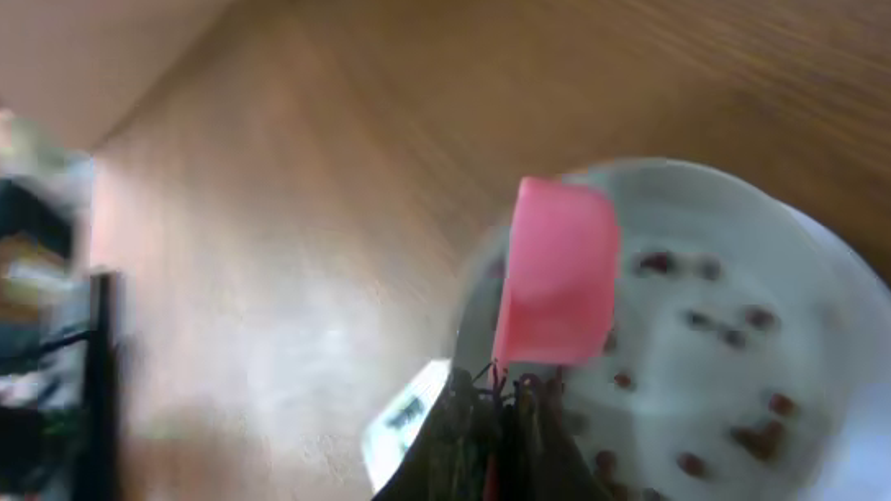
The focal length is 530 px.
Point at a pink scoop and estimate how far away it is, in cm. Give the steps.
Location: (562, 262)
Opposite edges: (549, 363), (575, 186)
Apparent span = √((575 - 549)² + (363 - 186)²) = 179 px
Physical span ≈ 3.6 cm
Depth = focal length × physical span / apparent span = 530 × 3.6 / 179 = 10.7 cm
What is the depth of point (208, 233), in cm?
49.1
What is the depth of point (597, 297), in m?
0.105
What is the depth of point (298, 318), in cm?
36.6
